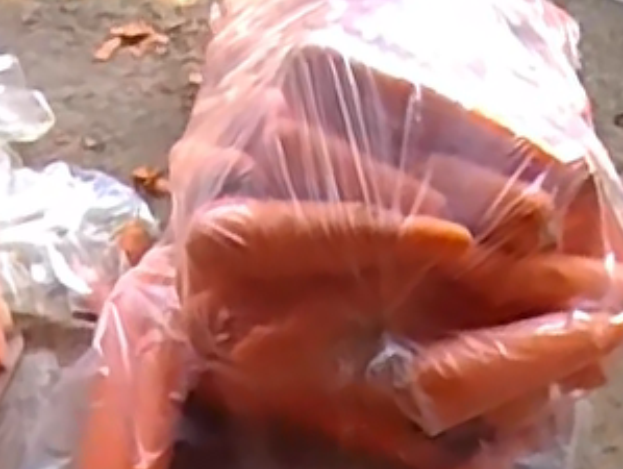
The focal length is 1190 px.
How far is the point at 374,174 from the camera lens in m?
0.705

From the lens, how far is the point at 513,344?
681 mm

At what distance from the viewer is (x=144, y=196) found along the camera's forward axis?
107.8cm

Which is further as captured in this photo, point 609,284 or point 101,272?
point 101,272

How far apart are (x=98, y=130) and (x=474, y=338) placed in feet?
1.957

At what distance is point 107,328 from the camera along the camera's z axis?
880mm

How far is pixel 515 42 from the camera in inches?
33.18

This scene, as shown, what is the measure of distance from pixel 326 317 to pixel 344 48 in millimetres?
172

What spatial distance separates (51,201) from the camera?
3.382 feet

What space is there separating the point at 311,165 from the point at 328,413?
0.208 metres

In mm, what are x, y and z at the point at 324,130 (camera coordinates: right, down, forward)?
(8, -64, 739)

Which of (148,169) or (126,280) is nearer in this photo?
(126,280)

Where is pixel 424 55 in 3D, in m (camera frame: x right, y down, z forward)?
(0.072, -0.115, 0.765)

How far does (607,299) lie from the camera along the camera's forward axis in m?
0.710

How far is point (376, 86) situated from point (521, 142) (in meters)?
0.098

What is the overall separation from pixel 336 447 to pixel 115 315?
0.625 feet

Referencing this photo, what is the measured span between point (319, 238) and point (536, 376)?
0.150 m

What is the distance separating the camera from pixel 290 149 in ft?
2.398

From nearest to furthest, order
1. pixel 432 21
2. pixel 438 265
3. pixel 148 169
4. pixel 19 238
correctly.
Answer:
1. pixel 438 265
2. pixel 432 21
3. pixel 19 238
4. pixel 148 169

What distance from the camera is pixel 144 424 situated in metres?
0.832

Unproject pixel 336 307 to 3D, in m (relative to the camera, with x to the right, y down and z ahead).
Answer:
(0.015, 0.044, 0.712)

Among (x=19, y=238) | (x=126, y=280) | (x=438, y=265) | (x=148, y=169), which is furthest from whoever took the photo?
(x=148, y=169)

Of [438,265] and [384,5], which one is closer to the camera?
[438,265]
